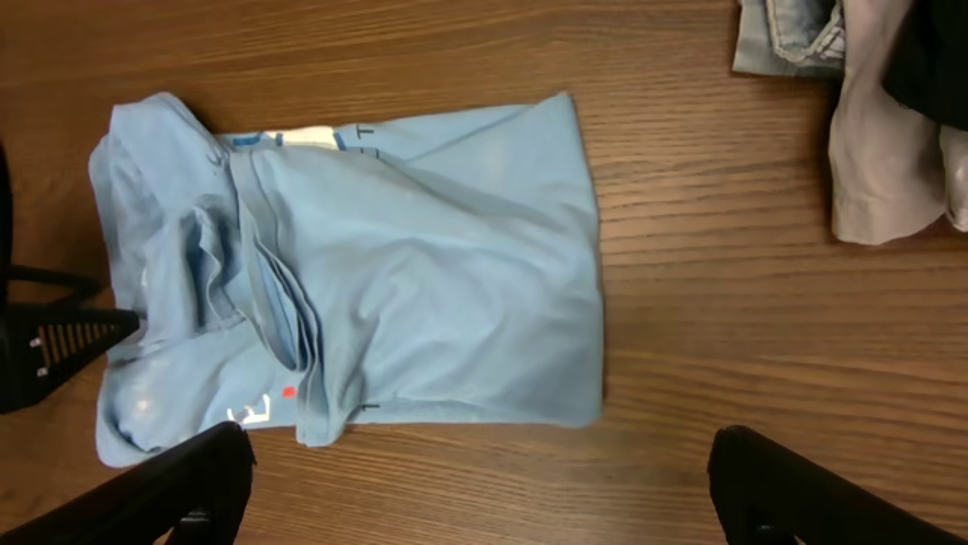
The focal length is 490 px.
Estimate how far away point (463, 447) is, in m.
0.341
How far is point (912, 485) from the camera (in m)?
0.273
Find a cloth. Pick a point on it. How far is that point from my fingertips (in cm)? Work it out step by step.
Where the fingertips would meet: at (478, 450), depth ≈ 9.5 cm
Cloth: at (354, 273), depth ≈ 34.8 cm
Forward = object depth - fingertip depth = 34.8 - 9.5 = 25.3 cm
Right of the fingertips ≈ -8.8 cm
Down from the fingertips ≈ -3.3 cm
Straight-line distance = sqrt(forward^2 + right^2 + down^2) = sqrt(25.3^2 + (-8.8)^2 + (-3.3)^2) = 27.0 cm
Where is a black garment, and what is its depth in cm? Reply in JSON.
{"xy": [926, 80], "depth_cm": 18.8}
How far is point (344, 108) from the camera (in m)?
0.363
